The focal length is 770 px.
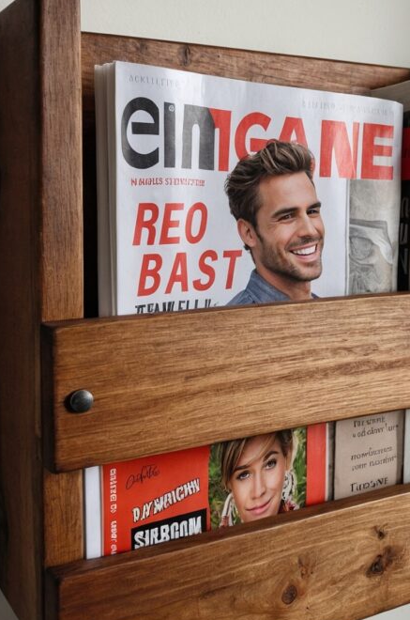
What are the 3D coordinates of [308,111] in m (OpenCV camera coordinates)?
(0.08, -0.15, 0.57)

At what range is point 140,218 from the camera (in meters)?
0.50

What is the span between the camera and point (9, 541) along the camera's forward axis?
1.91ft

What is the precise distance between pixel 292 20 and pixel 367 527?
1.47 feet

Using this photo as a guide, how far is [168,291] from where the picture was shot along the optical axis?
524 mm

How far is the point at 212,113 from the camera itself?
0.53 metres

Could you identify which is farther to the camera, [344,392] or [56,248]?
[344,392]

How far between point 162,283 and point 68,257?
0.07 m

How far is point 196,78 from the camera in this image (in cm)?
51

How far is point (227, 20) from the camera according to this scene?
0.66 m

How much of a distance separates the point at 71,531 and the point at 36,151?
239mm

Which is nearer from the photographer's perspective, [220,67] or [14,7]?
[14,7]

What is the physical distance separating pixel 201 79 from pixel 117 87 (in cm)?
7

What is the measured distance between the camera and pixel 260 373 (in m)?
0.53

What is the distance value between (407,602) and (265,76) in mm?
444

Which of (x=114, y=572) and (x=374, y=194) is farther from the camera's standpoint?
(x=374, y=194)

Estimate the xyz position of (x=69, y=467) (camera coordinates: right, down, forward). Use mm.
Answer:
(-80, 93, 468)

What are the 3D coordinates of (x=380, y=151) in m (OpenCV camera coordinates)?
(0.14, -0.13, 0.61)

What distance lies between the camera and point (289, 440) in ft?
1.92

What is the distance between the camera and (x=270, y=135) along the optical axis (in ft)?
1.82

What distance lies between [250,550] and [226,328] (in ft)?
0.53
